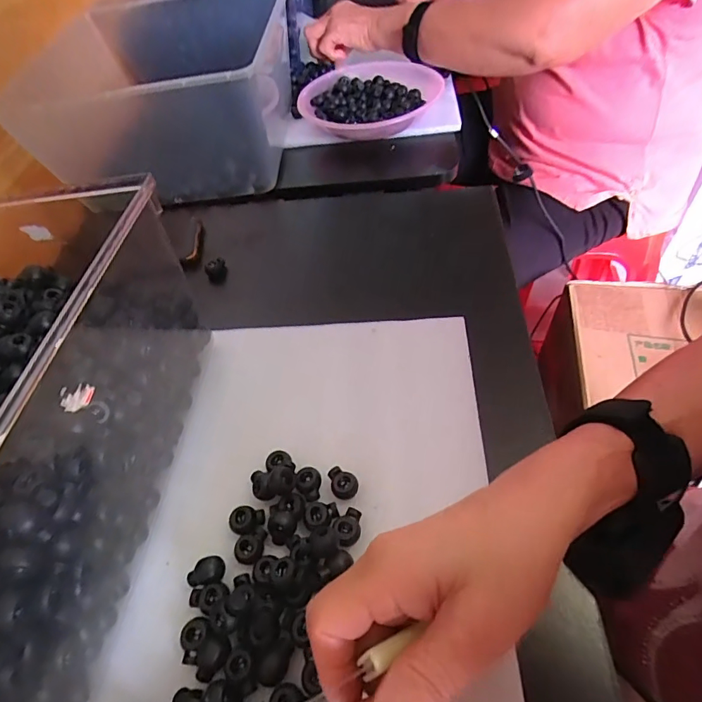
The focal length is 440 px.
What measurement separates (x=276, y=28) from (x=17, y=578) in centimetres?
95.9

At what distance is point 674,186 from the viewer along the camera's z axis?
1.017 m

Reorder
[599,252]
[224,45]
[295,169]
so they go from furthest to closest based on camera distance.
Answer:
[599,252] → [224,45] → [295,169]

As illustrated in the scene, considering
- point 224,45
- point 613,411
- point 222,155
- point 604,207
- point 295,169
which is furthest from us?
point 604,207

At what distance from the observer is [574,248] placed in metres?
1.036

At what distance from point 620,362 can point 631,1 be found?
0.607 metres

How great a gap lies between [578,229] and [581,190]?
8.4 centimetres

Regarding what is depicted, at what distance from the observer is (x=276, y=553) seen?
0.298 m

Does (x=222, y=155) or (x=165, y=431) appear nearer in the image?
(x=165, y=431)

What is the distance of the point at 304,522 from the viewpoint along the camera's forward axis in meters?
0.304

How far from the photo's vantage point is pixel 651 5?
2.503ft

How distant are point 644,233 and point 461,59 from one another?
0.649 meters

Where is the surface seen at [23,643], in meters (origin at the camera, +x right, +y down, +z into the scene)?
(-0.159, 0.142, 0.212)

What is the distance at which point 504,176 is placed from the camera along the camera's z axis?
1166 mm

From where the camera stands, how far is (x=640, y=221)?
104.7 cm

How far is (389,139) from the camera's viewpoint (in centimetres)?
72.2

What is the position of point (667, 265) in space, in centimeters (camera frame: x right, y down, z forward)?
(129.8, -35.1, 179.8)

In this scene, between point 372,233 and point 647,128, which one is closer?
point 372,233

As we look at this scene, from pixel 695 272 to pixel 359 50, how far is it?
1839mm

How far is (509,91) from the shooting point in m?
0.978

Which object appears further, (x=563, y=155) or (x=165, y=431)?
(x=563, y=155)

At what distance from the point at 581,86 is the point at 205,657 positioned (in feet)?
3.735

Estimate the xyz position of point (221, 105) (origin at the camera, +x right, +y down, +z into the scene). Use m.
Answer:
(-0.153, -0.288, 0.515)
